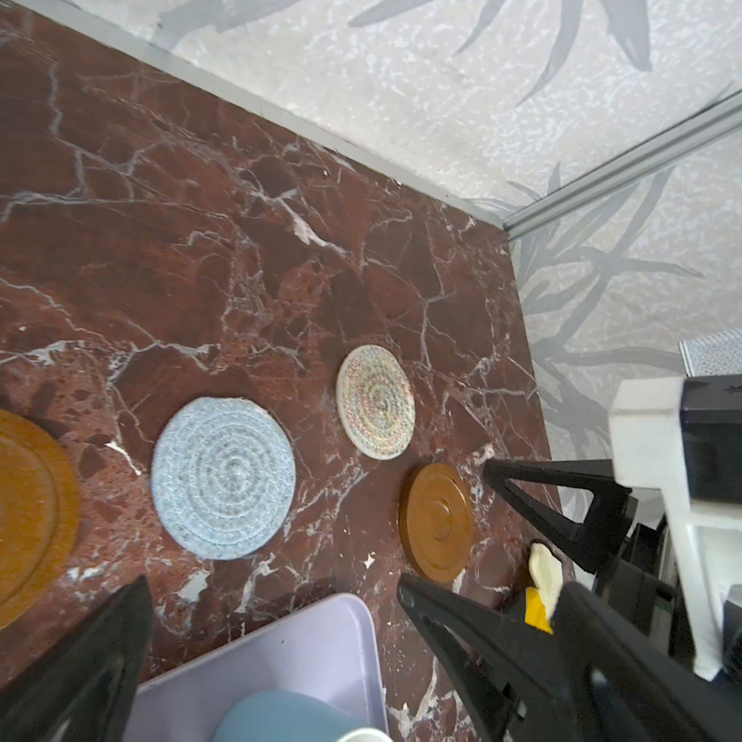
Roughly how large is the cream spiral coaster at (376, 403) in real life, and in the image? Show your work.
Actual span ≈ 10.7 cm
Opposite edges: (357, 348), (393, 457)
Apparent span = √((393 − 357)² + (457 − 348)²) = 115 px
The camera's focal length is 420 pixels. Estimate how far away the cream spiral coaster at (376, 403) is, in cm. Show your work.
Distance = focal length × actual span / apparent span = 420 × 10.7 / 115 = 39.1 cm
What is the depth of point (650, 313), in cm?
62.1
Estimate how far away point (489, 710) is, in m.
0.170
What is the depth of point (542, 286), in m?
0.739
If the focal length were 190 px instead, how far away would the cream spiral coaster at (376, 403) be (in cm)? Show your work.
Distance = focal length × actual span / apparent span = 190 × 10.7 / 115 = 17.7 cm
